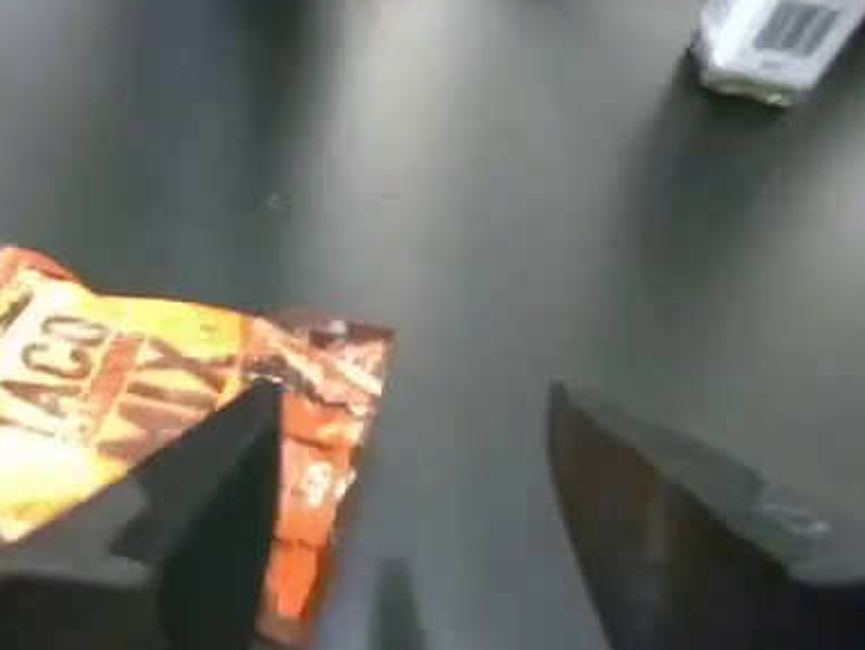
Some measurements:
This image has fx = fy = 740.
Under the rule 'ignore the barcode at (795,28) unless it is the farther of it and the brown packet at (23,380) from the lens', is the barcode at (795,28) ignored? no
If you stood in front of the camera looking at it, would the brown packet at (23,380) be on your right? yes
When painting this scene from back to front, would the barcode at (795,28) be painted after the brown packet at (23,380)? no
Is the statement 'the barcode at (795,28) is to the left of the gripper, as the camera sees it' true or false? false
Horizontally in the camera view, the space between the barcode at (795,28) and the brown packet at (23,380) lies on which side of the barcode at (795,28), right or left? left
